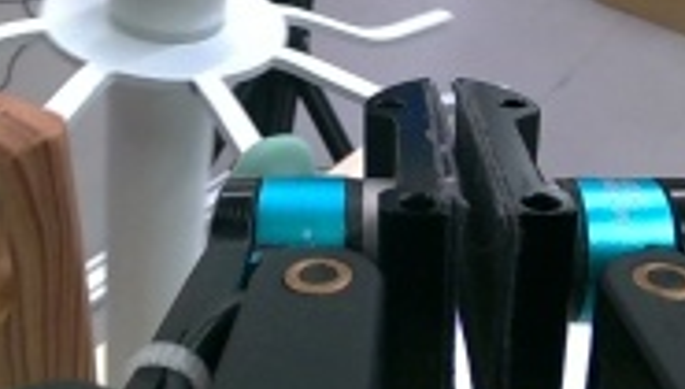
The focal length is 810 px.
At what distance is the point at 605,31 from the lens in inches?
109.08

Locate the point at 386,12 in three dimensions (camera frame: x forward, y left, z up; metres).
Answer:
(2.614, -0.147, 0.602)

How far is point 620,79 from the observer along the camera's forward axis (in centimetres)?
249.2

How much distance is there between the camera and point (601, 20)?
9.340 ft

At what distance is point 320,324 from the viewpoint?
63 mm

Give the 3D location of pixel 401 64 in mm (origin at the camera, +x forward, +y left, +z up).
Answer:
(2342, -175, 384)

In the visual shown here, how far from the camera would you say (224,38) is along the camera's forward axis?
13.0 centimetres

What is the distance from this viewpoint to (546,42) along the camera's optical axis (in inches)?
103.17

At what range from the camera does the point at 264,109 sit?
1.638 metres

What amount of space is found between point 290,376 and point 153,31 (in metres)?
0.082

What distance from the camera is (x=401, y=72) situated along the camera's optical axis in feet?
7.592
